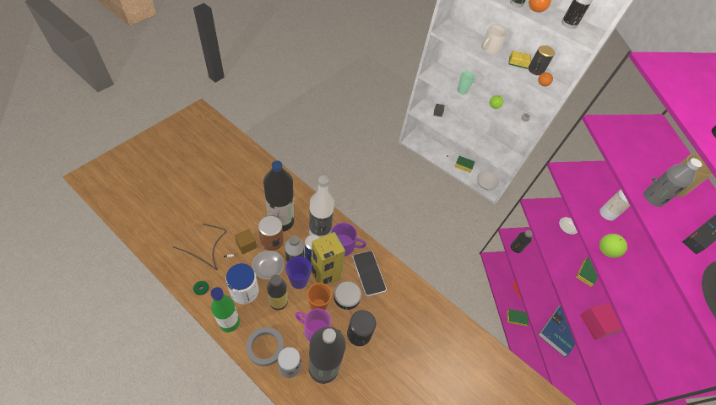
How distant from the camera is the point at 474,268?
88.79 inches

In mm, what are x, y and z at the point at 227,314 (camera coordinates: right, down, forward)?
(-350, 300, 1154)

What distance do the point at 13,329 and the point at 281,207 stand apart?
1.442m

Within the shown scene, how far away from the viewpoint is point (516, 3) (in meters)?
1.742

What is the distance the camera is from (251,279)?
1.234 meters

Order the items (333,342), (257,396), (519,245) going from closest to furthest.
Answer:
(333,342) → (257,396) → (519,245)

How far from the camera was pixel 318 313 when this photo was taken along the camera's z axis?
49.86 inches

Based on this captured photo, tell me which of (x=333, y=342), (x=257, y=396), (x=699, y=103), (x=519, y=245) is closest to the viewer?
(x=333, y=342)

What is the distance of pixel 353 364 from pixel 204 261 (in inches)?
22.33

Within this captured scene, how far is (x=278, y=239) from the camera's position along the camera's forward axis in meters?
1.375

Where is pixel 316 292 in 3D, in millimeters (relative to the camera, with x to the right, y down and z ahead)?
(-127, 274, 1310)

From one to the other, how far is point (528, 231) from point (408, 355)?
950 mm

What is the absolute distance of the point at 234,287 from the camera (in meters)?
1.217

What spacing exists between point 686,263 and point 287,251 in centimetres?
112.0

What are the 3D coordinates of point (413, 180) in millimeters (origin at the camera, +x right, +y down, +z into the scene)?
(326, -132, 2541)

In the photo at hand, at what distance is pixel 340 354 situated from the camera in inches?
40.50

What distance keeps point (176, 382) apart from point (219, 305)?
3.060ft

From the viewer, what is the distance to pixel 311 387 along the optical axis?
3.950 feet

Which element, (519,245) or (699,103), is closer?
(699,103)

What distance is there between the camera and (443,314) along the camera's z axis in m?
1.365

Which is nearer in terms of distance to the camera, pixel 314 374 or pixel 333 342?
pixel 333 342

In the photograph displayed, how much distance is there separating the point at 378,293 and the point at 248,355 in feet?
1.416

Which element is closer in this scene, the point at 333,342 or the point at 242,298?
the point at 333,342
